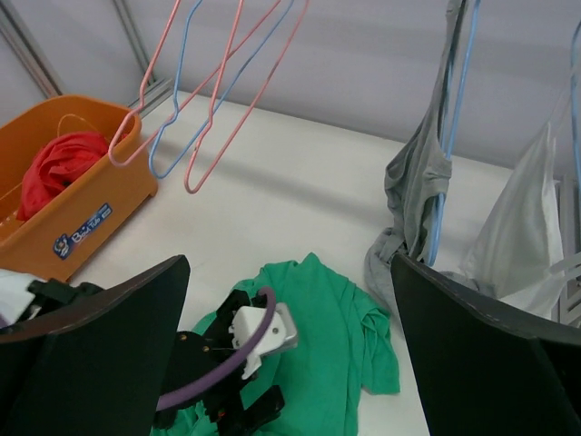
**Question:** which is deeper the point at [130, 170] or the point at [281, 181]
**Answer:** point at [281, 181]

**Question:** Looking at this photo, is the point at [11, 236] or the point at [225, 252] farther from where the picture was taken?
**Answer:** point at [225, 252]

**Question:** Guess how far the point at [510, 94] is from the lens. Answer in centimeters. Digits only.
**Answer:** 66.5

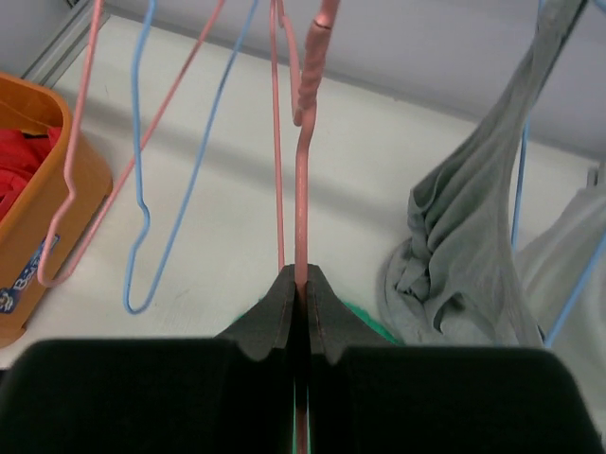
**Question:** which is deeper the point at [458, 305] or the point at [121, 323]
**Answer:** point at [121, 323]

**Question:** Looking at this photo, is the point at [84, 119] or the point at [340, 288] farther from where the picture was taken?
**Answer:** point at [84, 119]

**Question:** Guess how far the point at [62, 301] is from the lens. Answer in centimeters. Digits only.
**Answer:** 56.6

